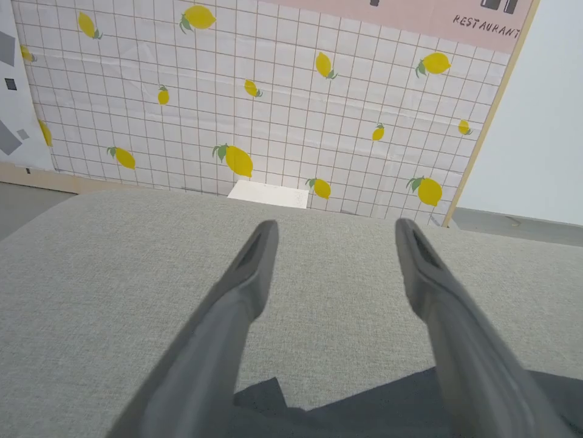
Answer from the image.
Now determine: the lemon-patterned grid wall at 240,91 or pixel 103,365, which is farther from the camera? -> The lemon-patterned grid wall at 240,91
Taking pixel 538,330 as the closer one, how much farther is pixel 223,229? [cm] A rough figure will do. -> 10 centimetres
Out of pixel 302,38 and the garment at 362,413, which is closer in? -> The garment at 362,413
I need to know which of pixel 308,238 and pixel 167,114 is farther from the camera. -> Pixel 167,114
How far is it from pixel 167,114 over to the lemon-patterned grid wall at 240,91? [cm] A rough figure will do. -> 21 centimetres
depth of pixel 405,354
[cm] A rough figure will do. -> 22 centimetres
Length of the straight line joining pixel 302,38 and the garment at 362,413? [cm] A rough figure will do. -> 76 centimetres
